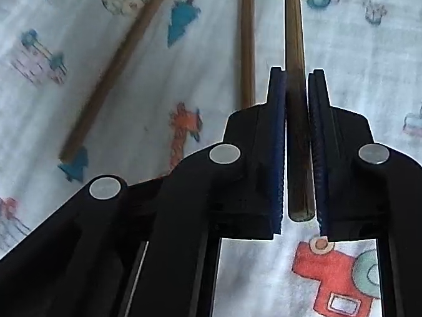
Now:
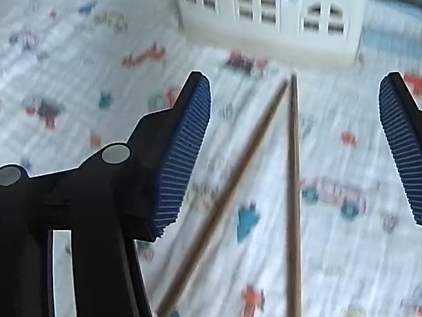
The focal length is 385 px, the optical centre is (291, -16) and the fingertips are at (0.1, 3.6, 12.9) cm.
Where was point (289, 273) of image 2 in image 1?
[238, 81]
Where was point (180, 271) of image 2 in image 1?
[93, 91]
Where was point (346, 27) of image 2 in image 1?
out of view
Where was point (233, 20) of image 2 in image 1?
out of view
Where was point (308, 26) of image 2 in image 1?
out of view
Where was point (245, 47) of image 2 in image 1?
out of view
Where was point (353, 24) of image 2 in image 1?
out of view
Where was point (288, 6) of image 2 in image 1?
out of view
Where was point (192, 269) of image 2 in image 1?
[109, 88]
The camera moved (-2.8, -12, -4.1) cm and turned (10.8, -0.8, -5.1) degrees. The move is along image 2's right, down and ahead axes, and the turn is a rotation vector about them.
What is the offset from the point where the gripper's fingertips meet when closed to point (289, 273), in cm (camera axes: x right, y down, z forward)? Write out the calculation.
In image 1: (238, 81)
Lens distortion: too large to triangulate
Estimated depth ≈ 20.9 cm
Right of the camera ≈ -0.2 cm
Down from the camera ≈ 19.8 cm
Offset = (right, down, depth) - fingertips = (-0.2, 19.8, 20.9) - (0.1, 3.6, 12.9) = (-0.3, 16.2, 8.0) cm
Between the fingers? no
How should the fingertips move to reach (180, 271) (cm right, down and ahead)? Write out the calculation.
In image 1: (93, 91)
Lens distortion: too large to triangulate
Estimated depth ≈ 20.3 cm
Right of the camera ≈ -7.7 cm
Down from the camera ≈ 19.8 cm
Offset = (right, down, depth) - fingertips = (-7.7, 19.8, 20.3) - (0.1, 3.6, 12.9) = (-7.8, 16.2, 7.4) cm
Between the fingers? no
